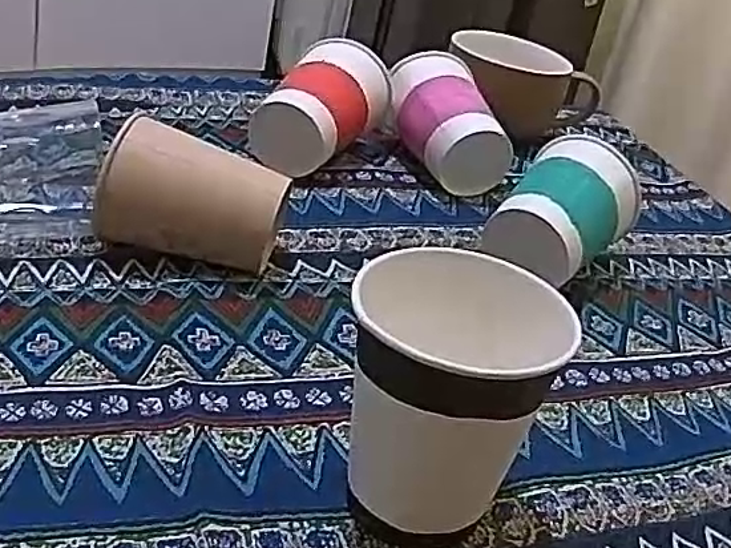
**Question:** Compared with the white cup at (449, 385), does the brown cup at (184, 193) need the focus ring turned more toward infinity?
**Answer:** yes

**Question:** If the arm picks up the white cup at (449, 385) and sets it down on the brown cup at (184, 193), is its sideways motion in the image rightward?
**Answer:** no

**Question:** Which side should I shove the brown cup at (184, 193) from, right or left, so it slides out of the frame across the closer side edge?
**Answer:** right

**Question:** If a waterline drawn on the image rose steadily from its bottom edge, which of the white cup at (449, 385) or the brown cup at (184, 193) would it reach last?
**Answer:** the brown cup

